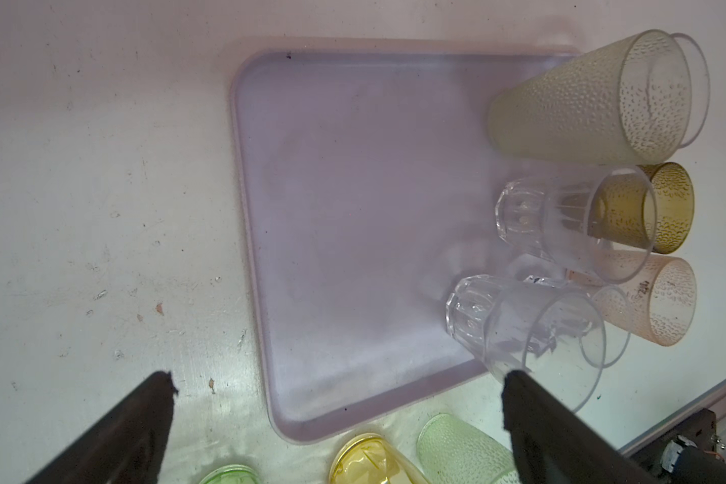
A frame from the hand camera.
Horizontally, the tray @ x=373, y=170 is offset from the gripper to the right.
I can touch the pale green dimpled tumbler @ x=468, y=464 with my fingertips by moving 4.1 inches to the right, 8.1 inches down and 3.5 inches forward.
For the fingertips to be even with the tray @ x=373, y=170, the arm must advance 7.5 inches.
